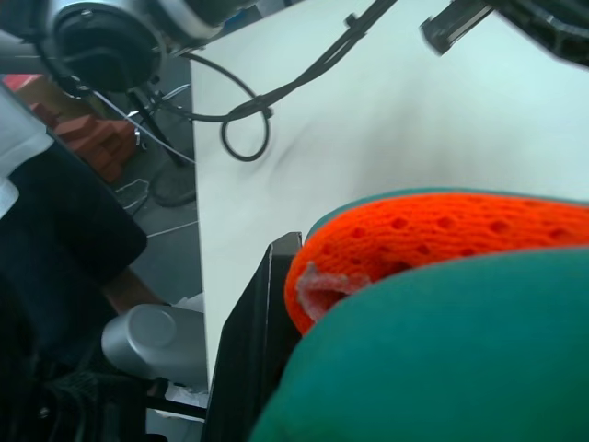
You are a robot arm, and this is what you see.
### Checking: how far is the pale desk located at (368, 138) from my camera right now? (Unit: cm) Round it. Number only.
37

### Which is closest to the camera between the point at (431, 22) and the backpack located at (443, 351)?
backpack located at (443, 351)

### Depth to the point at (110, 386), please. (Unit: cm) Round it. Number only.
36

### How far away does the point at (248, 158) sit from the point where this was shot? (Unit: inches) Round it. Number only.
16

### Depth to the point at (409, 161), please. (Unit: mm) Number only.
327

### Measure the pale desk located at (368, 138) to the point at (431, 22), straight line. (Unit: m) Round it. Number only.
0.23

